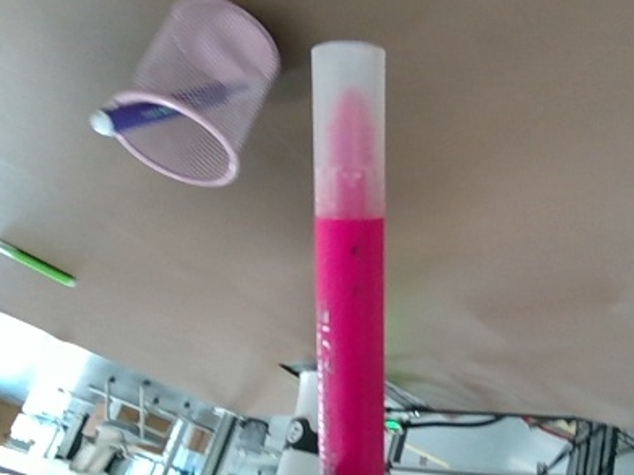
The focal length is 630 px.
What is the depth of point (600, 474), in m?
1.62
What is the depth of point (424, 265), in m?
0.68
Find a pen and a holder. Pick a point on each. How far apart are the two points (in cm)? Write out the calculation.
Pen: at (143, 115), depth ≈ 41.0 cm
Holder: at (192, 91), depth ≈ 39.8 cm
Offset in the image plane ≈ 3.8 cm
Depth offset = 41.0 - 39.8 = 1.2 cm
Straight-line distance = sqrt(offset in the image plane^2 + depth offset^2) = sqrt(3.8^2 + 1.2^2) = 4.0 cm
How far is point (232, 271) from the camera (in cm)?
83.7
